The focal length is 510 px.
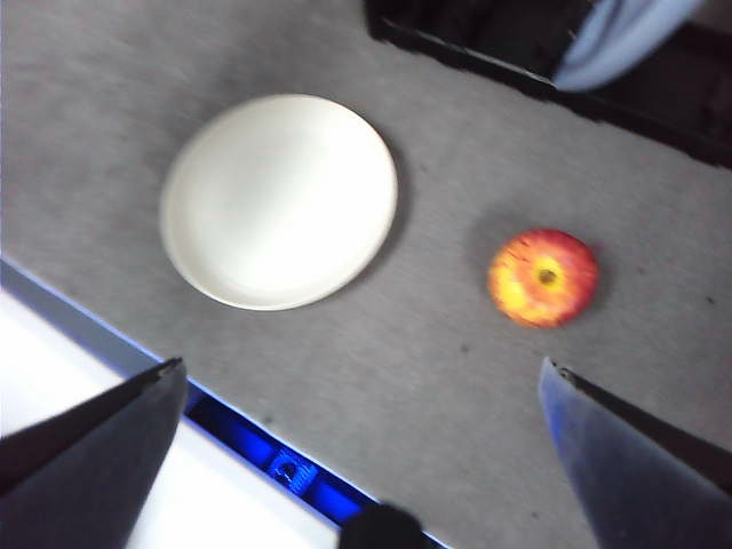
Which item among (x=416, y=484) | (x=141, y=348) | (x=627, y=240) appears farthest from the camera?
(x=141, y=348)

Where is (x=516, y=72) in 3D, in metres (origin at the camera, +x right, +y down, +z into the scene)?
(0.123, -0.175, 0.451)

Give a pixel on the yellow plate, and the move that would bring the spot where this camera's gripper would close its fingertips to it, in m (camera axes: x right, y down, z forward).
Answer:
[280,200], offset (-0.085, -0.091, 0.329)

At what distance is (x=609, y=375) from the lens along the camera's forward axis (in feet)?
1.254

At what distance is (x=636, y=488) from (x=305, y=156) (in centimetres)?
41.9

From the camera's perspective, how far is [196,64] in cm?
52.3

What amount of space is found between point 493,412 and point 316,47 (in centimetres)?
38.0

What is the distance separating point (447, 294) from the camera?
418mm

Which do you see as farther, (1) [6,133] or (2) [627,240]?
(1) [6,133]

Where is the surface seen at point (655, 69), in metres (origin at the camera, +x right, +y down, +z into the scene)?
(0.244, -0.177, 0.450)

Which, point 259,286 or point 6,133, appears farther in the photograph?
point 6,133

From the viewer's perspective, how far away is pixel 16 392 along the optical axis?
0.437 m

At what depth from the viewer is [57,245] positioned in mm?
478

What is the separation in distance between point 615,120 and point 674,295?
0.506 ft

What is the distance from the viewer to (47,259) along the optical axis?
47.5cm

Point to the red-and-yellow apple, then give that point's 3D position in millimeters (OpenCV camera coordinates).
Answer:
(543, 278), at (115, 4, 351)

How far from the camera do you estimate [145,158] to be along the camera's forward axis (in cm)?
49.6

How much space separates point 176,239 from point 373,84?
0.231 meters

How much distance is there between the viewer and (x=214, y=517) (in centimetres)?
38.9
